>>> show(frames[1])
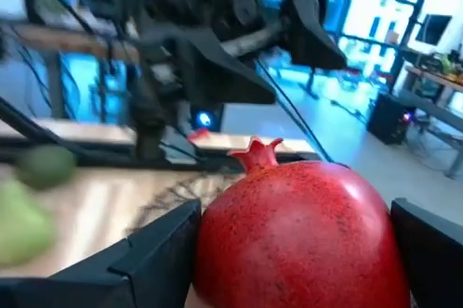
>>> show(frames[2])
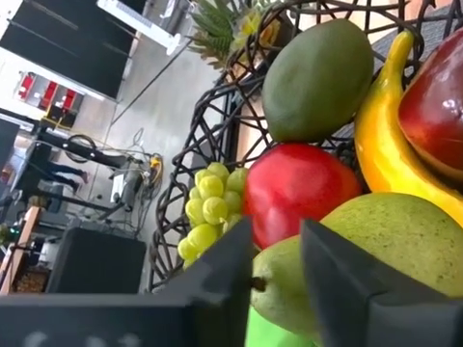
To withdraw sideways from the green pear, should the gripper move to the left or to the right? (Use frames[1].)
right
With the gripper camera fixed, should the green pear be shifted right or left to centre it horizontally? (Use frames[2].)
left
